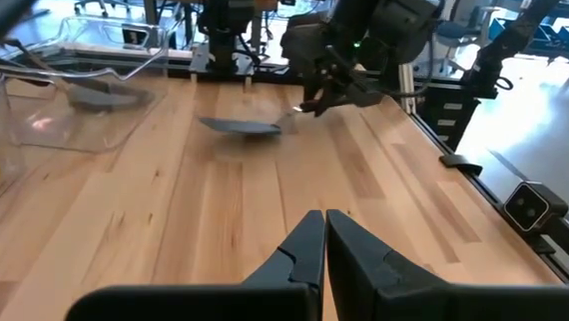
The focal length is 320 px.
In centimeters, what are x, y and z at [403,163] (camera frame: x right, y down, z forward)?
(17.7, 0.5, 47.1)

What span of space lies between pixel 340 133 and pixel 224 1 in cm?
31.2

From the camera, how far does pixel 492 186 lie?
1.95 meters

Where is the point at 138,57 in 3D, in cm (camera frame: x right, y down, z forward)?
(-29.9, -21.1, 67.6)

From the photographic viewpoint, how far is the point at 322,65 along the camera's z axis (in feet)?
1.45

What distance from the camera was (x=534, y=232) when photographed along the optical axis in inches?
13.62

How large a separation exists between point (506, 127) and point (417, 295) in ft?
10.90

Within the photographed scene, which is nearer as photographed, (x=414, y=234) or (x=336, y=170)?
(x=414, y=234)

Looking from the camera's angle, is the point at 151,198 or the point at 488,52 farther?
the point at 488,52

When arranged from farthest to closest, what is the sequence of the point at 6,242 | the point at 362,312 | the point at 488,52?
the point at 488,52
the point at 6,242
the point at 362,312

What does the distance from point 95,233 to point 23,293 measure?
2.74 inches

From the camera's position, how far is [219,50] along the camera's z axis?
641 mm

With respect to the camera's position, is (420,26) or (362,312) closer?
(362,312)

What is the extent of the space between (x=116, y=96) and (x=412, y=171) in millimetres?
485

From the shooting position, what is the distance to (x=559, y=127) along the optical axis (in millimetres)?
2849

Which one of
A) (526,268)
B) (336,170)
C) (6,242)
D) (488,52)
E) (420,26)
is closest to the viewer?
(6,242)

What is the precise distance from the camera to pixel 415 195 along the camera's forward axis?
409 millimetres

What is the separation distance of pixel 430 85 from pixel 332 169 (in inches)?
16.94

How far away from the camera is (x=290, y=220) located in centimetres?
35.1

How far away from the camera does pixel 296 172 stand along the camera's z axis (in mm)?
426

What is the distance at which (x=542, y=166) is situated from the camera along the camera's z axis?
87.61 inches

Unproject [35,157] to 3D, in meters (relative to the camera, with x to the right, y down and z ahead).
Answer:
(-0.301, -0.003, 0.399)

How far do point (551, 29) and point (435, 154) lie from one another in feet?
14.96
